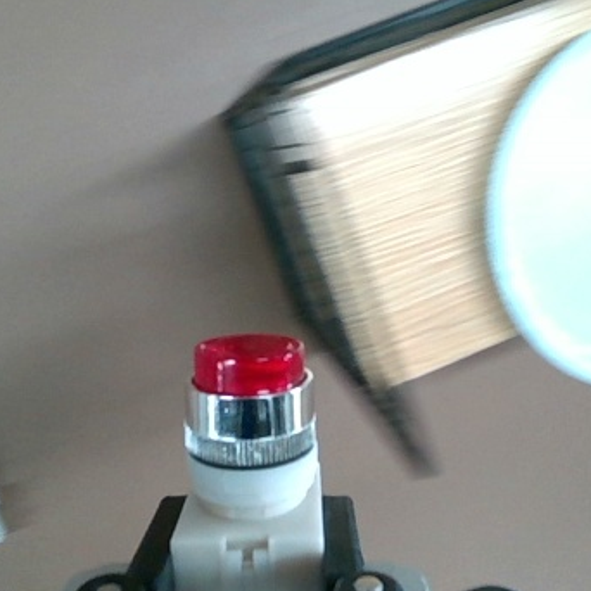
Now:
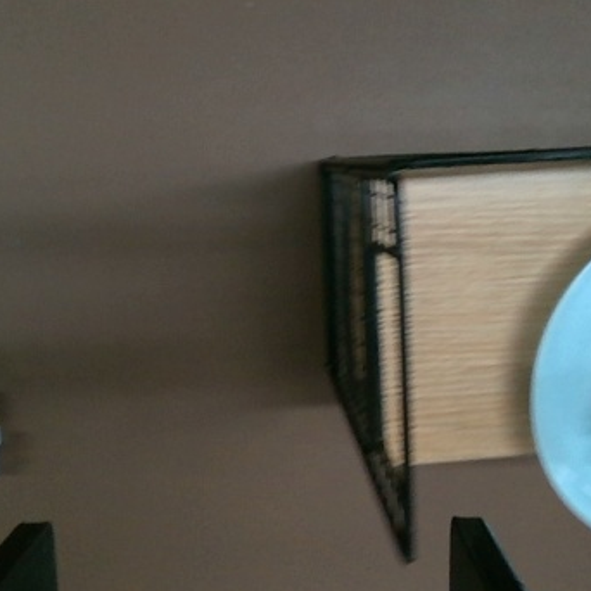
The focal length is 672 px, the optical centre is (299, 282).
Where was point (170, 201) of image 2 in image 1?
[82, 202]
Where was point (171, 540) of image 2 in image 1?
hidden
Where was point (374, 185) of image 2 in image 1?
[271, 110]
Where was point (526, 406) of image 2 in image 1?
[498, 288]
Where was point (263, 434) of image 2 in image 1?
hidden
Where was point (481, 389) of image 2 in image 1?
[449, 286]
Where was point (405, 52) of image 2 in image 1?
out of view
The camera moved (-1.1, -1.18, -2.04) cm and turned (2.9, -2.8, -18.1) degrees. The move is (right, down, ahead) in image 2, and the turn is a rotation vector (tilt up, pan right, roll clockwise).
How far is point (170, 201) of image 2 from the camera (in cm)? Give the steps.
In image 1: (82, 202)
Lens distortion: small
With the camera's turn undone = (82, 202) rotated by (-2.9, 2.8, 18.1) degrees = (148, 180)
Disparity in x = 148 - 170 = -22 px
Pixels from centre = 148 - 299 = -151 px
Depth = (focal length * move right - pixels from centre * move ahead) / disparity = (672 * (-1.1) - (-151) * (-2.04)) / (-22) = (-739.2 - 308.04) / (-22) = -1047.24 / (-22) = 47.6 cm
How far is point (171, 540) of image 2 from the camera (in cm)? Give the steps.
In image 1: hidden, so can't triangulate
Depth ~ 52.1 cm
